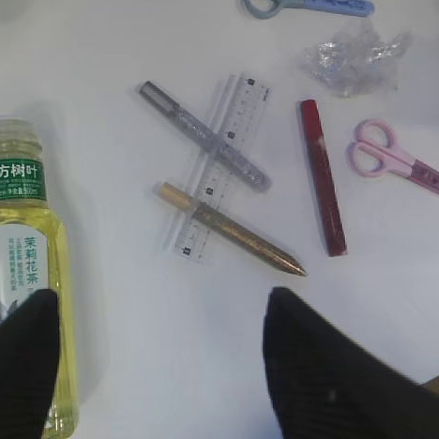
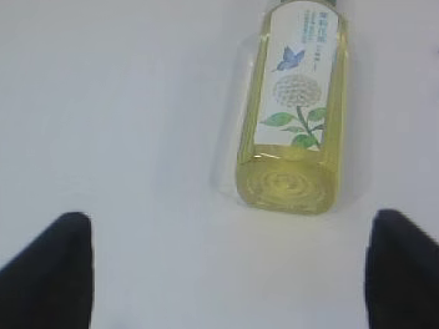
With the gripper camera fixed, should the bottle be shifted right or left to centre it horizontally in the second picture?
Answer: left
